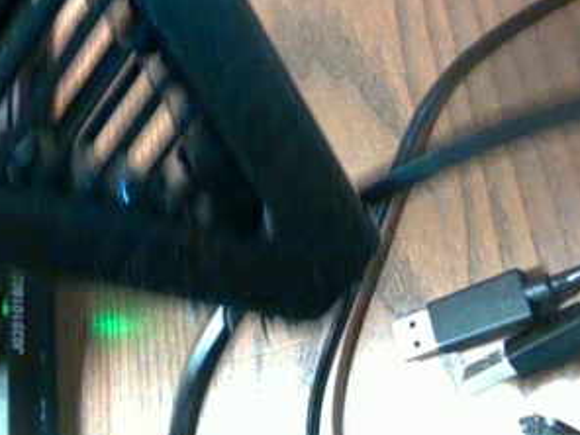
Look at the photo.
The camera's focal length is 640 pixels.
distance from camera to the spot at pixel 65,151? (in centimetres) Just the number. 6.8
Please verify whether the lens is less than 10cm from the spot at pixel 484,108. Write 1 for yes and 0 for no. 0
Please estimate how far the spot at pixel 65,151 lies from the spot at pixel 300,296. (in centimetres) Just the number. 3.3
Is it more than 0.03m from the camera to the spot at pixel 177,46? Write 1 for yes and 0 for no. 1
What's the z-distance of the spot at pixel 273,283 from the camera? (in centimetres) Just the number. 7.7
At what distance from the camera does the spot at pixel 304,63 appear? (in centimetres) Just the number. 25.0
